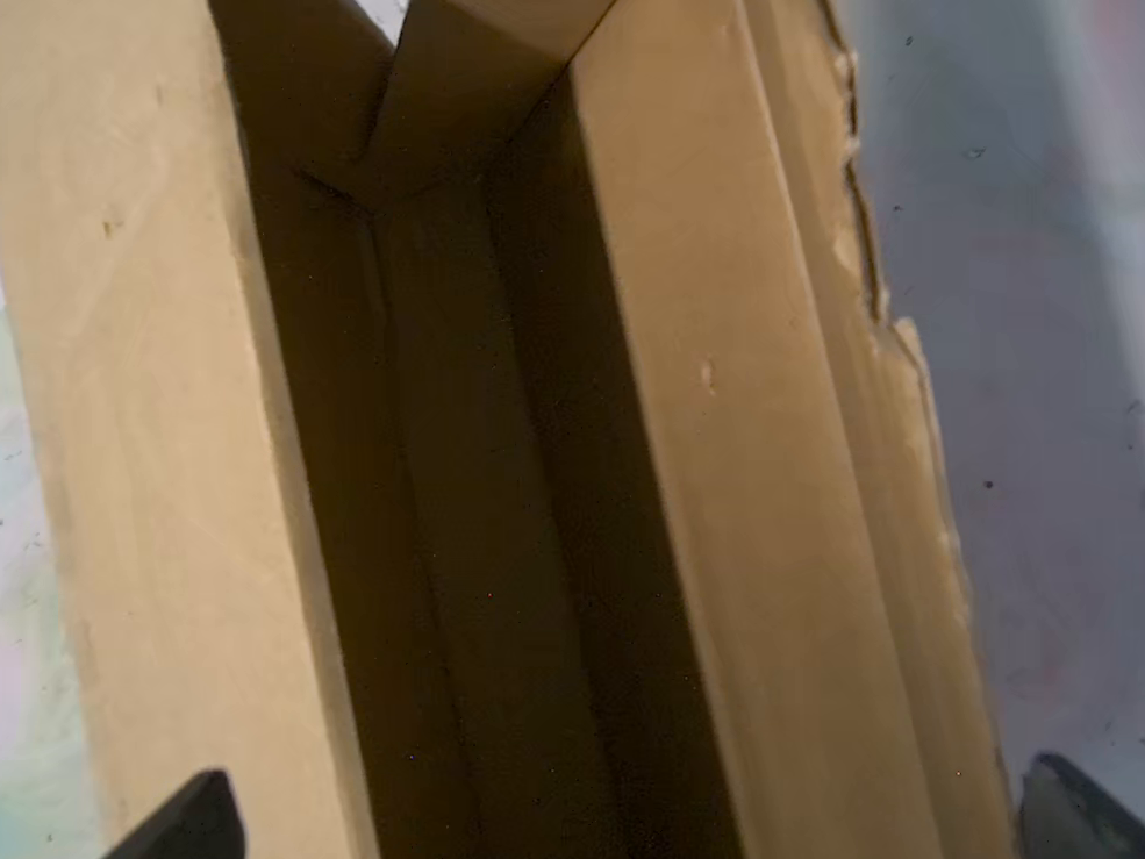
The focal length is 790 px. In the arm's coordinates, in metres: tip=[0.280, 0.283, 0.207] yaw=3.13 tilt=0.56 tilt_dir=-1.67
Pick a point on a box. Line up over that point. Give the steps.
Box: at (477, 388)
Spot straight below the gripper: (581, 552)
Offset right in the picture ≈ -0.037 m
Offset up in the picture ≈ 0.056 m
Picture right, in the arm's axes = (cos(yaw), sin(yaw)) = (cos(3.13), sin(3.13)) = (-1.000, 0.012)
Picture up, in the arm's axes = (-sin(yaw), cos(yaw)) = (-0.012, -1.000)
Move = offset right × picture right + offset up × picture up = -0.037 × (-1.000, 0.012) + 0.056 × (-0.012, -1.000) = (0.036, -0.056) m
Target = tip + move = (0.280, 0.283) + (0.036, -0.056) = (0.316, 0.227) m
Distance to move = √(0.036² + (-0.056)²) = 0.067 m
Lined up before the move (within 0.02 m)? 0.067 ≥ 0.02, so no
